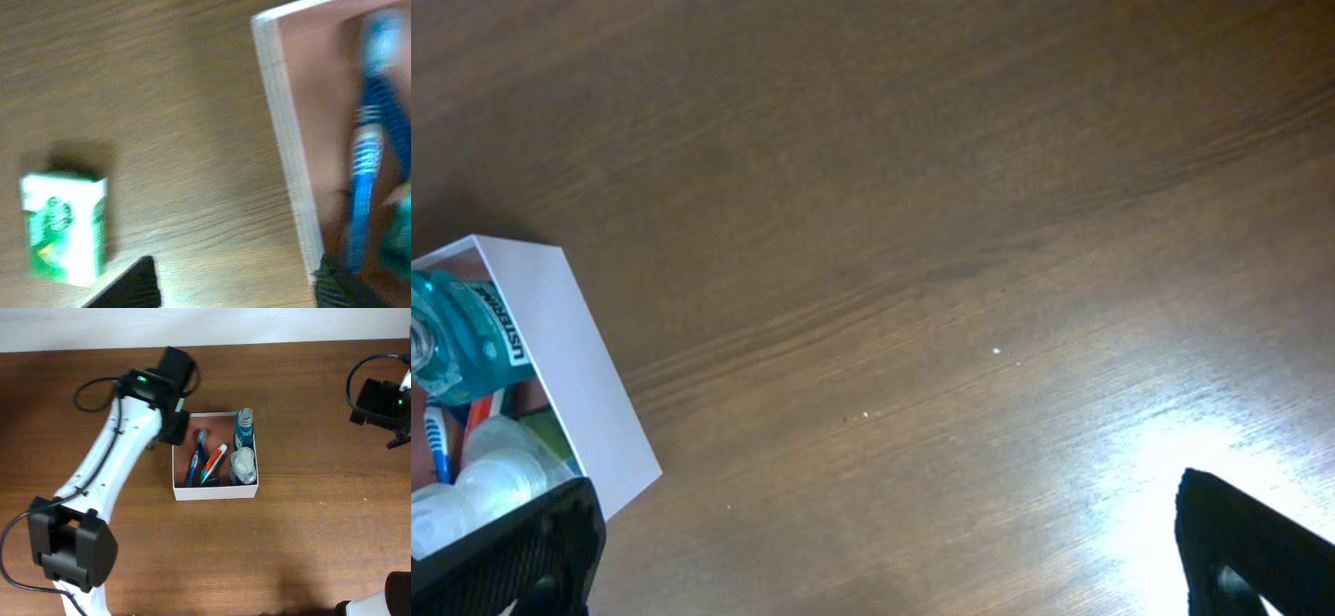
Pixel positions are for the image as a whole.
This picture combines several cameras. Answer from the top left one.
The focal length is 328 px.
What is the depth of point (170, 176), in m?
0.259
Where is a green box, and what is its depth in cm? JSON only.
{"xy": [65, 226], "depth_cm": 24.5}
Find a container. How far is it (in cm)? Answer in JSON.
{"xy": [285, 177], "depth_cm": 24.7}
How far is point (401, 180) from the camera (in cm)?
23.5
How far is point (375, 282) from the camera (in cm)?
25.1
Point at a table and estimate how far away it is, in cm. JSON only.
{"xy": [118, 76], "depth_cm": 24.8}
